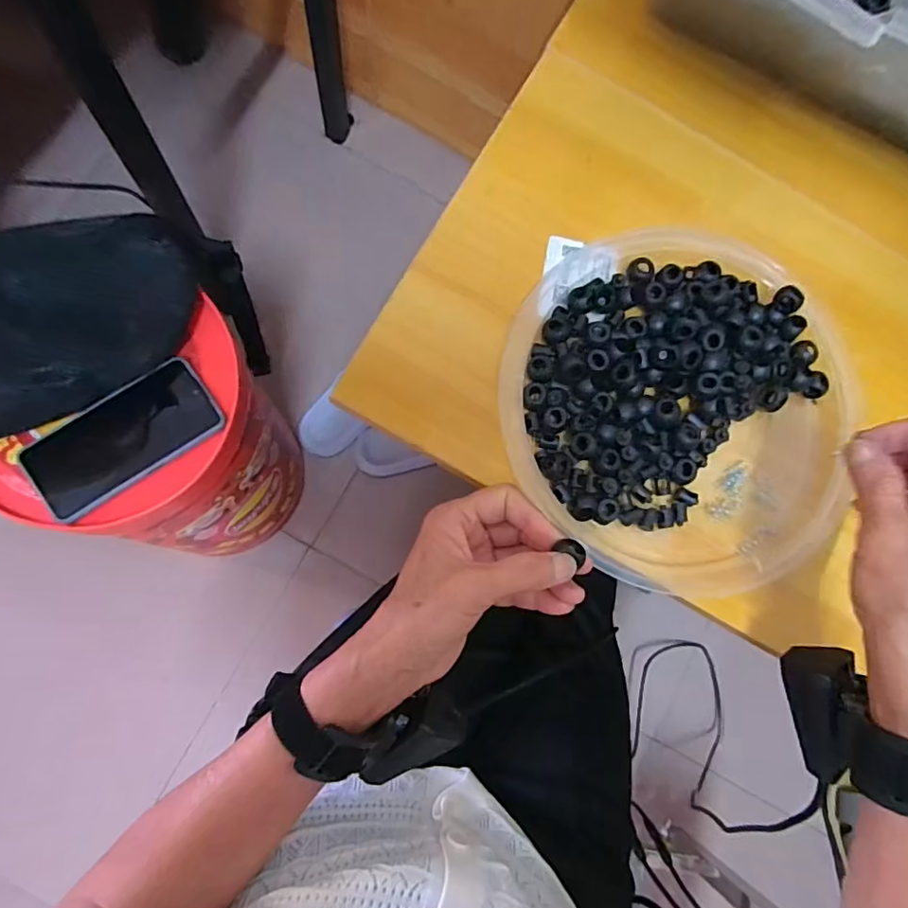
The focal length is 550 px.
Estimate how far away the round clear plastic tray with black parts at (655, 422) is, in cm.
35.3
